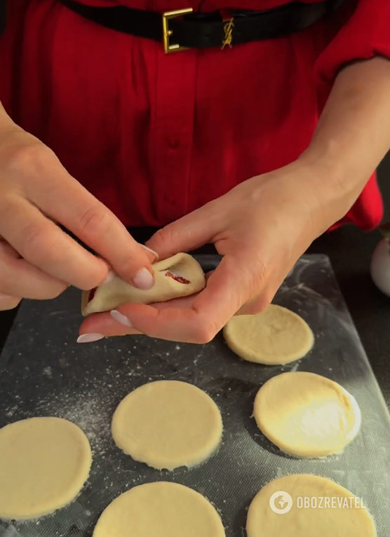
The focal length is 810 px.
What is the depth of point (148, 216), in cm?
67.7
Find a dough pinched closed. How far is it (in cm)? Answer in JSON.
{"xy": [163, 289], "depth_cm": 50.8}
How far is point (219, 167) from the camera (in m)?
0.635
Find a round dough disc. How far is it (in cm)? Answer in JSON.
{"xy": [167, 424], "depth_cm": 56.6}
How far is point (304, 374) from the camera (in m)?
0.597
